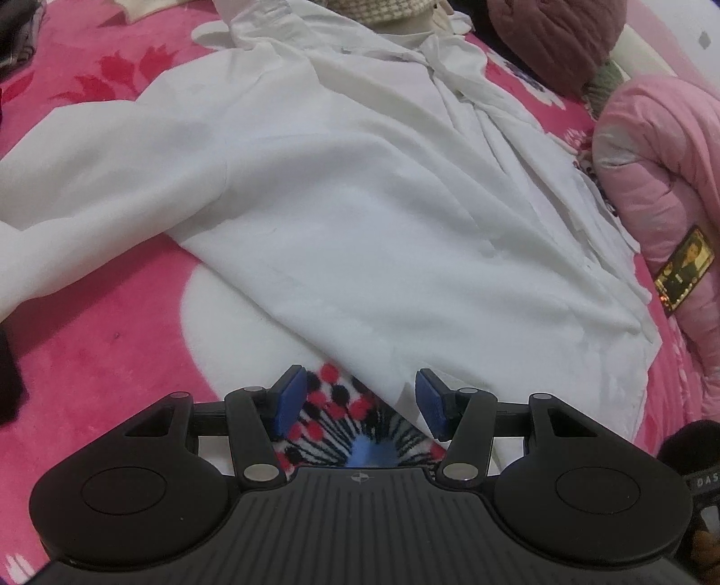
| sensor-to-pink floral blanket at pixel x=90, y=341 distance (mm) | 119 |
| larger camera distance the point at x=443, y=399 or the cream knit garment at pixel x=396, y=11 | cream knit garment at pixel x=396, y=11 |
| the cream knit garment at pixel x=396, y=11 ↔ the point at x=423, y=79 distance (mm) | 123 |
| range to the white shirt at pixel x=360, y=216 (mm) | 194 |
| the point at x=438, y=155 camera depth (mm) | 245 |
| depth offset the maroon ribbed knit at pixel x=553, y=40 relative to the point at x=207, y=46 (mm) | 309 |
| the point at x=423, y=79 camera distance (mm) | 321 |
